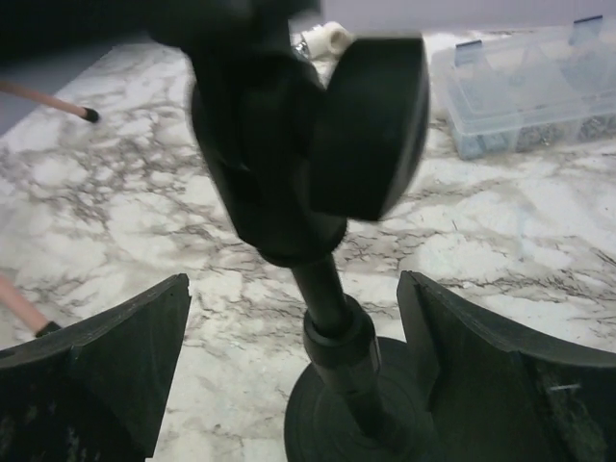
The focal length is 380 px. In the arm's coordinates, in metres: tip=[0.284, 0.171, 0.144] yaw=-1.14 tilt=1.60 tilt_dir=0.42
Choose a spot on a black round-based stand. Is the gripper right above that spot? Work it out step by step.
Black round-based stand: pixel (321, 432)
Spot straight below the gripper: (346, 396)
Error right in the picture ≈ -0.015 m
Error up in the picture ≈ -0.024 m
Picture right, in the arm's axes = (cos(yaw), sin(yaw)) = (cos(-1.14), sin(-1.14)) = (0.418, -0.909)
Picture up, in the arm's axes = (-sin(yaw), cos(yaw)) = (0.909, 0.418)
Move = error right × picture right + error up × picture up = -0.015 × (0.418, -0.909) + (-0.024) × (0.909, 0.418) = (-0.028, 0.004) m
Target = tip + move = (0.284, 0.171) + (-0.028, 0.004) = (0.256, 0.175) m
Length of the move = √((-0.028)² + 0.004²) = 0.028 m
Lined up (within 0.02 m)? 0.028 ≥ 0.02, so no
